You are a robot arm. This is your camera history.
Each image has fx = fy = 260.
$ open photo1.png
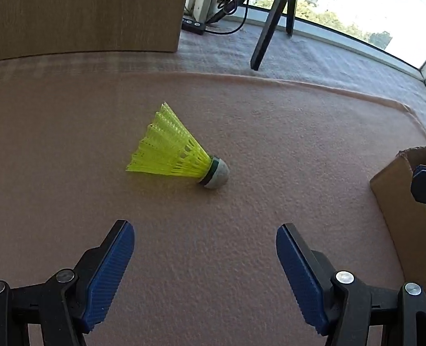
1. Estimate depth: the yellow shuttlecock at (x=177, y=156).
18.7 centimeters.
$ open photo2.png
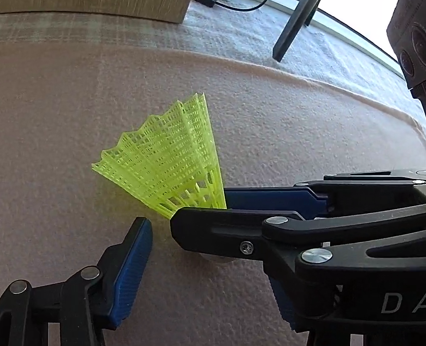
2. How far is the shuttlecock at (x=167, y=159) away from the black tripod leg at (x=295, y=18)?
22.7 centimeters.
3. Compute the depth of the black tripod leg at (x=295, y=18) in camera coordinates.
23.1 centimeters.
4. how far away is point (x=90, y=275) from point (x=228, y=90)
16.4 centimeters.
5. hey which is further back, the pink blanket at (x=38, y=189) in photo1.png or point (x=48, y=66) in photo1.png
Point (x=48, y=66) in photo1.png.
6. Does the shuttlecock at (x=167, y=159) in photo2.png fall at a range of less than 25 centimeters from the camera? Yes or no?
Yes.
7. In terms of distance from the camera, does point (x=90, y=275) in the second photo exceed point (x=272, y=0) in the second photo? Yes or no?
No.
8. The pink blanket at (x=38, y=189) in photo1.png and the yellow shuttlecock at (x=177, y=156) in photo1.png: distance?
12.2 centimeters.
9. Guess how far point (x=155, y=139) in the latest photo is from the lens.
11.3 centimeters.
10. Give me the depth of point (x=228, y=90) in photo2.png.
19.2 centimeters.
